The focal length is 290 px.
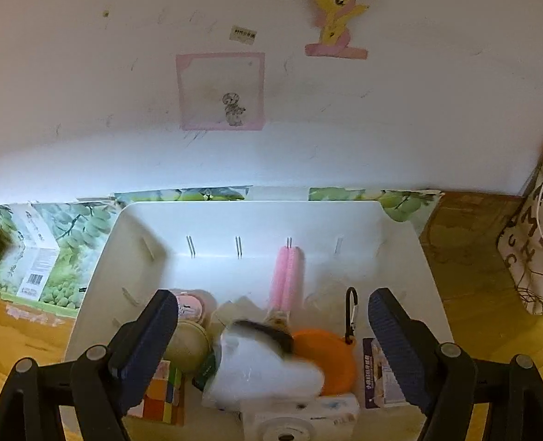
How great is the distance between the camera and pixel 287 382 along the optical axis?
0.198 meters

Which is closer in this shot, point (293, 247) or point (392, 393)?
point (392, 393)

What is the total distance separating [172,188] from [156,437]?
25.6cm

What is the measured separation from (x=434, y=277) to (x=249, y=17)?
0.353 meters

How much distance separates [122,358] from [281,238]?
0.883ft

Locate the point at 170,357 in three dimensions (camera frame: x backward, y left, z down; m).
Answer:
(-0.230, 0.093, 0.126)

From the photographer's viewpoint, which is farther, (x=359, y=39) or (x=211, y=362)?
(x=211, y=362)

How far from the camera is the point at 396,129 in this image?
24.0 centimetres

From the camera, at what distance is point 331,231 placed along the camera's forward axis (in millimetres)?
322

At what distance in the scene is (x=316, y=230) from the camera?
0.321 m

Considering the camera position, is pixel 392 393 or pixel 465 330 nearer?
pixel 392 393

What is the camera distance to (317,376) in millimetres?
199

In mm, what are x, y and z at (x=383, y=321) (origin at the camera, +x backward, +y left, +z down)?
(-94, -40, 37)

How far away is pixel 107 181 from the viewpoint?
27.6cm

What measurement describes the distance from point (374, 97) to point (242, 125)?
119 mm

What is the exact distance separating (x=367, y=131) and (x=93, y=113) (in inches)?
10.22

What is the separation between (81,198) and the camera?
0.290 meters

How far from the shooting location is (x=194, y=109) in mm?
228

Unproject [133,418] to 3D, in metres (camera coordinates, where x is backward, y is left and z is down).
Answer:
(-0.206, 0.136, 0.194)

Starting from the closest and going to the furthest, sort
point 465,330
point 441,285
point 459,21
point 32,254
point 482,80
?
point 459,21 < point 482,80 < point 465,330 < point 441,285 < point 32,254

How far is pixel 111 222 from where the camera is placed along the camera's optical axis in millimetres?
317

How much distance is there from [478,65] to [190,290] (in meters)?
0.384

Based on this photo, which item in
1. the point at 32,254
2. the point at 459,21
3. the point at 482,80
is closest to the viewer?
the point at 459,21
